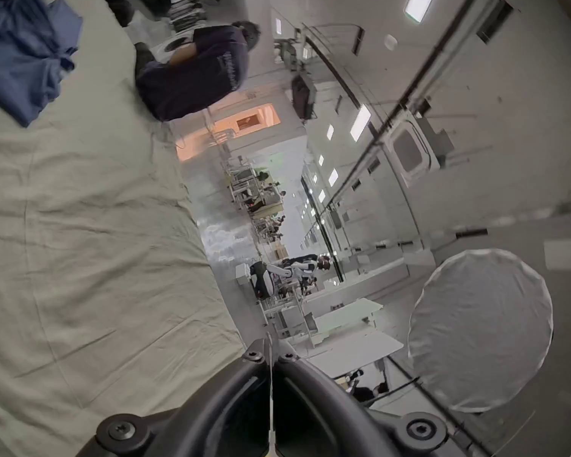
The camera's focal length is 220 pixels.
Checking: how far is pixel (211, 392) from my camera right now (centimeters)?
That's 5.5 centimeters.
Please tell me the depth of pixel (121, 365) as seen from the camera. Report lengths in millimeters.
It's about 251 millimeters away.
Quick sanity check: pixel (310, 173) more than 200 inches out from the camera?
yes
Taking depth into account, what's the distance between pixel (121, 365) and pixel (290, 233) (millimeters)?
Just about 7769 millimeters.
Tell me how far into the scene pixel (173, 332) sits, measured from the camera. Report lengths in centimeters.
It's roughly 47.4 centimeters from the lens.
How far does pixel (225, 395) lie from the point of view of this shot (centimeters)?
Close to 5.6 centimeters.
